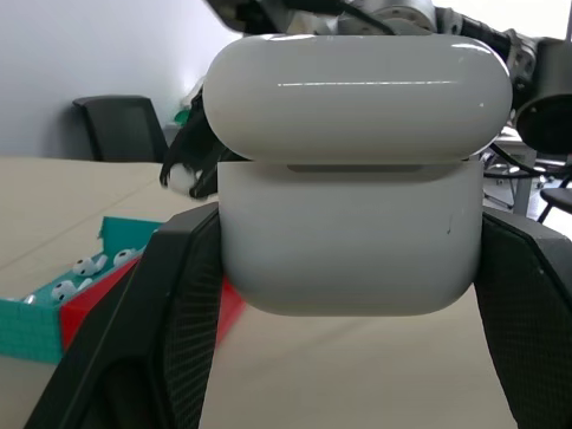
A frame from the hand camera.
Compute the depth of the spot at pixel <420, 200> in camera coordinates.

8.1 cm

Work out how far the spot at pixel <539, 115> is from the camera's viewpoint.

33.7 cm

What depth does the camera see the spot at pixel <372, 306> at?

8.7 cm

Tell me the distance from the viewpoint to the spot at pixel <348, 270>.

8.4 cm

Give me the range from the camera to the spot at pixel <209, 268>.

8.4 cm

